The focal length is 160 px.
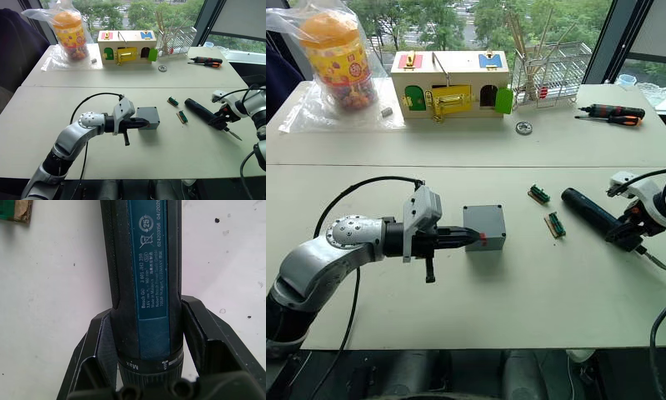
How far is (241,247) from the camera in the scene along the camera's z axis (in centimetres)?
9.6

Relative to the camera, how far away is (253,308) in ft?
0.353

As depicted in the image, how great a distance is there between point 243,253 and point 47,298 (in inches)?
5.12

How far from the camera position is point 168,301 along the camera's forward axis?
0.074m

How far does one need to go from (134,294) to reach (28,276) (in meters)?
0.080

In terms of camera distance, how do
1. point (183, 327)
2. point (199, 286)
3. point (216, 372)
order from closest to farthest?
point (216, 372), point (183, 327), point (199, 286)

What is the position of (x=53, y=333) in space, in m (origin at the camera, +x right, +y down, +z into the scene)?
(-0.059, 0.025, 0.119)

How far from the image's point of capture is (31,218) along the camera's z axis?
0.095 m

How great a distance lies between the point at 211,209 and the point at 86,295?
91 mm

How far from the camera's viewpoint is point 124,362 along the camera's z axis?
0.288 feet

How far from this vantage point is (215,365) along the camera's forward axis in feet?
0.207

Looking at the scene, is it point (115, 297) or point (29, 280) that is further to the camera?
point (29, 280)

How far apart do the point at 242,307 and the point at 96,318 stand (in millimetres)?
96

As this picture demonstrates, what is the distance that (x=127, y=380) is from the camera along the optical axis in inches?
3.62

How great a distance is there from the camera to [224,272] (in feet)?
0.332

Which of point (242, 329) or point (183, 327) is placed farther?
point (242, 329)

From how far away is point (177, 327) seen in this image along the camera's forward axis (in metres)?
0.080

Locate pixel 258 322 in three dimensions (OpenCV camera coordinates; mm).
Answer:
(86, 16, 110)

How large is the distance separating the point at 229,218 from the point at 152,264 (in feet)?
0.202

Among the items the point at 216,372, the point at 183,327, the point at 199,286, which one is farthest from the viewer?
the point at 199,286

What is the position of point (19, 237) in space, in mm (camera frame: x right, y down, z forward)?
(-71, -38, 99)

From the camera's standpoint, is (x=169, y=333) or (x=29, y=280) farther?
(x=29, y=280)

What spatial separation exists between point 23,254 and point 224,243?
0.125 meters
